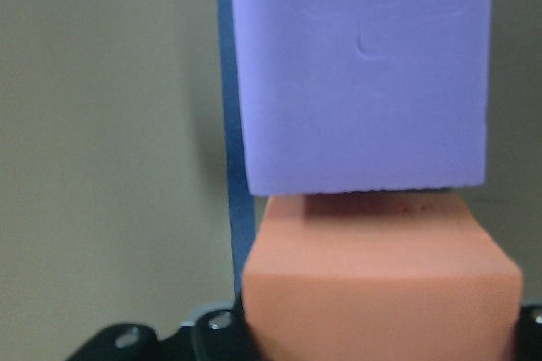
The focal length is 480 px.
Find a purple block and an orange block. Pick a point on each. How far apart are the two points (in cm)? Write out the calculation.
Purple block: at (358, 55), depth ≈ 10.3 cm
Orange block: at (379, 288), depth ≈ 10.6 cm
Offset across the image ≈ 5.1 cm
Depth offset = 10.6 − 10.3 = 0.3 cm
Total distance = √(offset across the image² + depth offset²) = √(5.1² + 0.3²) = 5.1 cm
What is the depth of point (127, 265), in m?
0.19
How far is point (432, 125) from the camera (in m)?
0.11
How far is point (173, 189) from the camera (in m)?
0.18
